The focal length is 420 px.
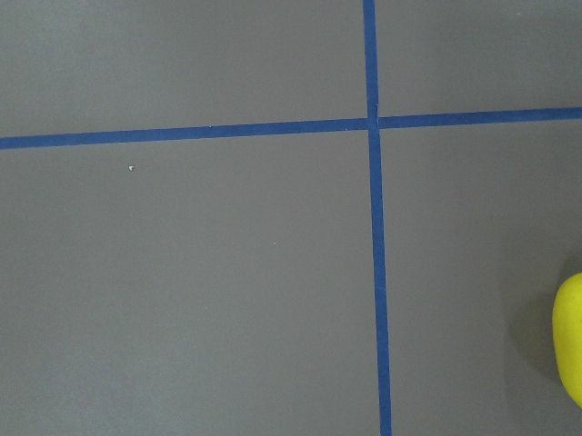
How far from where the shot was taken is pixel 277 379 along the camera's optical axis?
36.6cm

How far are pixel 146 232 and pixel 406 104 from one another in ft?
0.81

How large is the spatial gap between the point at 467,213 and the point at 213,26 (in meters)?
0.27

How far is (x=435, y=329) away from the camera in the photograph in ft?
1.17

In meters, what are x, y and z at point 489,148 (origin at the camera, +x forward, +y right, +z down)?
(0.351, 0.164, -0.060)

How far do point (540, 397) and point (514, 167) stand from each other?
0.637ft

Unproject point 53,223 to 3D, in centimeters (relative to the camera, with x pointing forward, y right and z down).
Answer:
(37.2, -21.0, 0.3)

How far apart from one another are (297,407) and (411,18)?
345 mm

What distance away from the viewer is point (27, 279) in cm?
37.4

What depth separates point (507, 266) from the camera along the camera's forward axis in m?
0.35

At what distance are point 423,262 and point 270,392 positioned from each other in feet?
0.56

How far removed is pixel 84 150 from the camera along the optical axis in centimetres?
37.2

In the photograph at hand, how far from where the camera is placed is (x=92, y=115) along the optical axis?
1.222ft

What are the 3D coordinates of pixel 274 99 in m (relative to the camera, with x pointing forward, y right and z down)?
(0.364, -0.015, -0.104)

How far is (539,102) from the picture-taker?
0.35 meters

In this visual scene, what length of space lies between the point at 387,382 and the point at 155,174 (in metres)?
0.27

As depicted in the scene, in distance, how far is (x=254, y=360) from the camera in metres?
0.37

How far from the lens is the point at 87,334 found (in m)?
0.37
